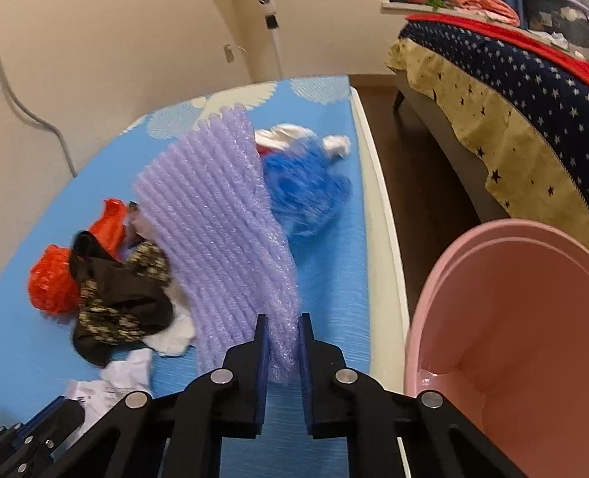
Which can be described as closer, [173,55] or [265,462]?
[265,462]

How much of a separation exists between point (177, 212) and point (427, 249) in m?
0.617

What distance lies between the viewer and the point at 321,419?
0.062 meters

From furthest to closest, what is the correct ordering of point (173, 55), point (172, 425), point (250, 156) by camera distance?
point (173, 55) > point (250, 156) > point (172, 425)

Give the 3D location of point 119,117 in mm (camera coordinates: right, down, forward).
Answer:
(-373, -272, 476)

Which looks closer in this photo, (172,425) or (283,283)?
(172,425)

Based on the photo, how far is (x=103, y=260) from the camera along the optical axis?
140 millimetres

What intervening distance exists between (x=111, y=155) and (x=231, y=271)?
1.379ft

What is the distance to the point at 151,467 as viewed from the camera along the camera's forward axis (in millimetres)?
47

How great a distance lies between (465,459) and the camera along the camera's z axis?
0.043m

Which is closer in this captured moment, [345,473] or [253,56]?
[345,473]

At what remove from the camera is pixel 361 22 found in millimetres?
1079

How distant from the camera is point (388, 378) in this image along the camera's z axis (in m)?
0.120

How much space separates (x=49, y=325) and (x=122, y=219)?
0.420 ft

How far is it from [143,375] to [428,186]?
838 mm

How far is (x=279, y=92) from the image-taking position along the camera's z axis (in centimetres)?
42.4

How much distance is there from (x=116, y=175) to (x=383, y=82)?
1.447 meters

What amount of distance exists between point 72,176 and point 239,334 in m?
0.463

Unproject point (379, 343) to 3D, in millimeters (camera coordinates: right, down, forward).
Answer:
(45, 53, 133)

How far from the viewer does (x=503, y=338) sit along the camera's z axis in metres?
0.248

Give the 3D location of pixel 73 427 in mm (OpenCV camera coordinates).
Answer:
(-133, 112, 98)

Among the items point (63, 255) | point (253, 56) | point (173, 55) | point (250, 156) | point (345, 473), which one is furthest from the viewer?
point (253, 56)

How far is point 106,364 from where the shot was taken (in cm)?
14.1
